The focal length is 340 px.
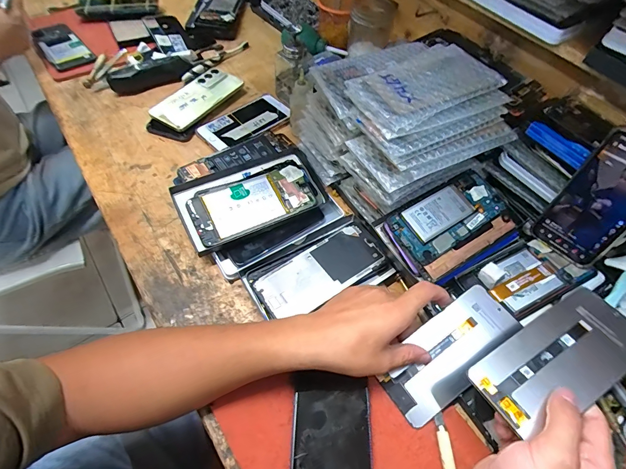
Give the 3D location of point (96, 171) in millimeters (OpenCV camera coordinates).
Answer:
(-306, -89, 482)

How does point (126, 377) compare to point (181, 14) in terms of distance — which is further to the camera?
point (181, 14)

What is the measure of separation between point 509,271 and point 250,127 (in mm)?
432

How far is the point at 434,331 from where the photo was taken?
1.240 ft

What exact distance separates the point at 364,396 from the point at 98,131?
1.731ft

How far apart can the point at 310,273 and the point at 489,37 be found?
42.7 cm

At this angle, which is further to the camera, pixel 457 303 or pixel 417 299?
pixel 457 303

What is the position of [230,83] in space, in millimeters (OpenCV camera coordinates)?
(-146, -267, 605)

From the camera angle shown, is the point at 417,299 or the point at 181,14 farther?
the point at 181,14

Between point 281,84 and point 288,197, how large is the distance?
0.878 ft

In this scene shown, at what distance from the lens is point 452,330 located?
37.6cm

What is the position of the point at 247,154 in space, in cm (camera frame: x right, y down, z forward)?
(-9.6, -11.7, 50.2)

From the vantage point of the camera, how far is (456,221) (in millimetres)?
406

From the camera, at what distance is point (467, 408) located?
351 mm

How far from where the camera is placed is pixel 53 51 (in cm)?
61.4

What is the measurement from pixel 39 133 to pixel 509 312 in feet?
3.12

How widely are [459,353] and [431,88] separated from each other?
0.944 feet

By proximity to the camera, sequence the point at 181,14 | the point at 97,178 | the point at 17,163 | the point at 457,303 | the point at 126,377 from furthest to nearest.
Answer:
the point at 181,14 → the point at 17,163 → the point at 97,178 → the point at 457,303 → the point at 126,377

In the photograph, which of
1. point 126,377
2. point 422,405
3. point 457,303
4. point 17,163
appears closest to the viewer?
point 126,377

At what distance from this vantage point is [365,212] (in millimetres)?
468

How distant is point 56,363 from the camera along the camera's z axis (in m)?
0.31

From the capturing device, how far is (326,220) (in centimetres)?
46.5

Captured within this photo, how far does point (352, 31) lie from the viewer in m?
0.61
